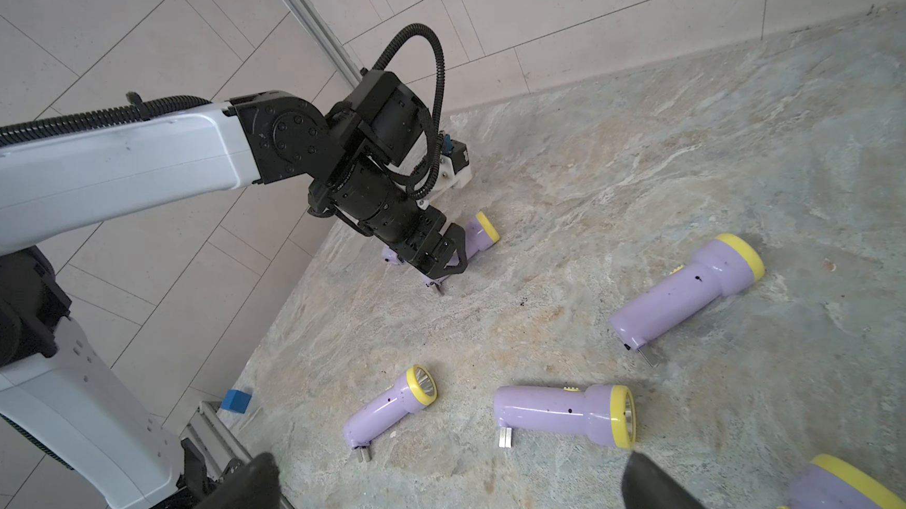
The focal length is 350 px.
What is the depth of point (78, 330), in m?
0.336
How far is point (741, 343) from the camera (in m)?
0.294
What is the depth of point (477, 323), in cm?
44.9
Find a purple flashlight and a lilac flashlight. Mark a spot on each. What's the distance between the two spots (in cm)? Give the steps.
Purple flashlight: at (726, 268), depth ≈ 29.2 cm
Lilac flashlight: at (410, 394), depth ≈ 40.1 cm
Gap in the image plane ≈ 30.6 cm
Depth gap = 40.1 − 29.2 = 10.9 cm
Distance = √(gap in the image plane² + depth gap²) = √(30.6² + 10.9²) = 32.5 cm
